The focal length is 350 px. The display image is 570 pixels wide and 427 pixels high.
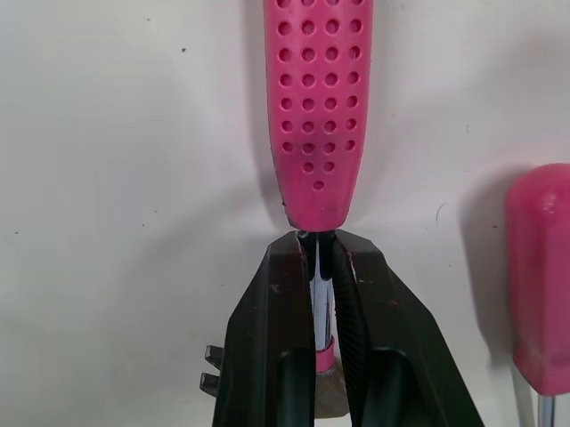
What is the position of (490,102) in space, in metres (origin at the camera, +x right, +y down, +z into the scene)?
(0.052, -0.029, 0.088)

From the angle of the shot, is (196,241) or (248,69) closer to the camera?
(248,69)

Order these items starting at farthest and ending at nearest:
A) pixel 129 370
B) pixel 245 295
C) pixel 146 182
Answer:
pixel 129 370 → pixel 146 182 → pixel 245 295

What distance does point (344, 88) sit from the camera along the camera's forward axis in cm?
7.3

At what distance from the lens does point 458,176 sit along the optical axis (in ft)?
0.316

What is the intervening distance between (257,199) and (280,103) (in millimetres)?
32

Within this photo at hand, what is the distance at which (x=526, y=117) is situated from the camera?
0.090 meters

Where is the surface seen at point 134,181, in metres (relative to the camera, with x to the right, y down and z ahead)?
(-0.042, -0.010, 0.097)

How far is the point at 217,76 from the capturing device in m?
0.086

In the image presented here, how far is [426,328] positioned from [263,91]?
2.55 inches

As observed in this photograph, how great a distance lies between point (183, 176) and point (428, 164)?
6.8 cm

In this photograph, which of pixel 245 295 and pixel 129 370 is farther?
pixel 129 370

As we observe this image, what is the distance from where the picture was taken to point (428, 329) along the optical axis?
6.4cm

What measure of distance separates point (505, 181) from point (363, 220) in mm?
41

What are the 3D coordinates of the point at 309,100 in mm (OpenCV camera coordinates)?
(5, -25, 74)

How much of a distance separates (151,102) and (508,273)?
0.115 meters

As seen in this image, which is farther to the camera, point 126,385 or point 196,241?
point 126,385

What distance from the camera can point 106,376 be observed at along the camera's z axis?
12.8 centimetres

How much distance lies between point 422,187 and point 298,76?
1.93 inches

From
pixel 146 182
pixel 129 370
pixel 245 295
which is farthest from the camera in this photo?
pixel 129 370

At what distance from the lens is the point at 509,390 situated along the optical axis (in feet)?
0.424

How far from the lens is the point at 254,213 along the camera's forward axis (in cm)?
10.2

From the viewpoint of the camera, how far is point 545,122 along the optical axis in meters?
0.090
